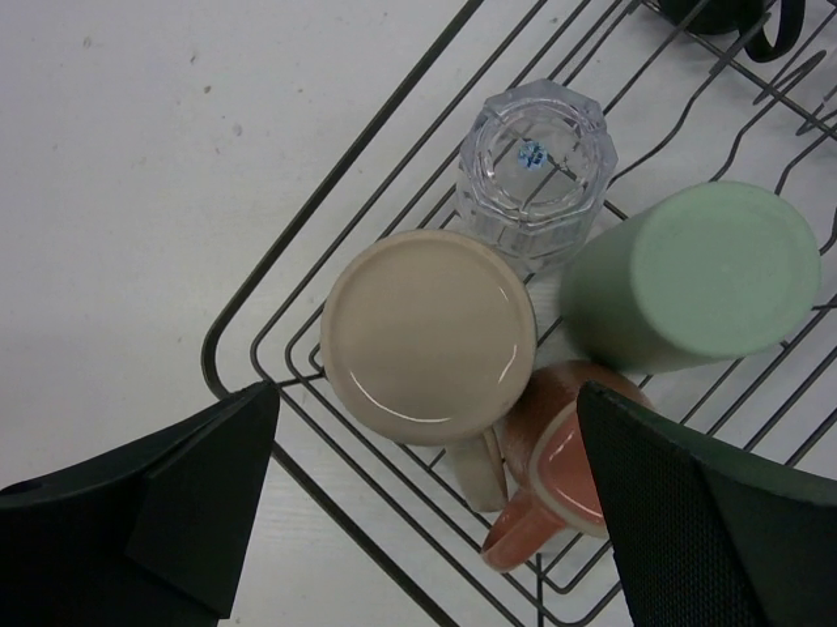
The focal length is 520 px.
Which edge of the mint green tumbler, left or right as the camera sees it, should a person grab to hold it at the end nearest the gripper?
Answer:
left
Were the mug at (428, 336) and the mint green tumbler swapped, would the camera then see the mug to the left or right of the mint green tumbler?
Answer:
right
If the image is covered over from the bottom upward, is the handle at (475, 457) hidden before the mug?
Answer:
yes
